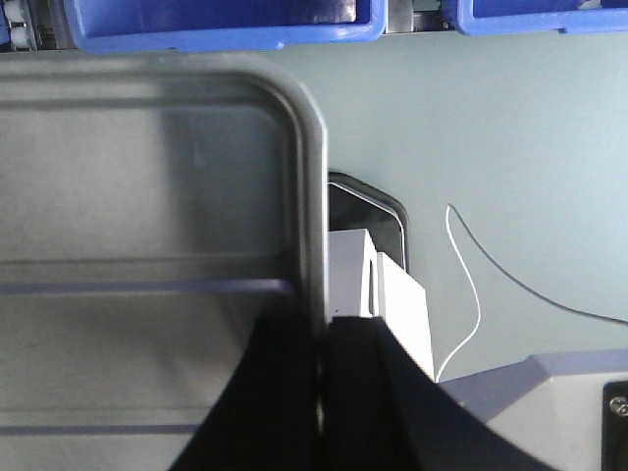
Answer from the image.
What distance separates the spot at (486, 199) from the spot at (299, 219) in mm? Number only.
890

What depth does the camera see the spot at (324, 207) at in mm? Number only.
120

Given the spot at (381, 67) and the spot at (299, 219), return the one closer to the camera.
spot at (299, 219)

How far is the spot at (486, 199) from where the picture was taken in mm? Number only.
930

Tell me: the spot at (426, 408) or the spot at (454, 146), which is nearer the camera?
spot at (426, 408)

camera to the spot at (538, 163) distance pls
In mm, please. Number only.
910

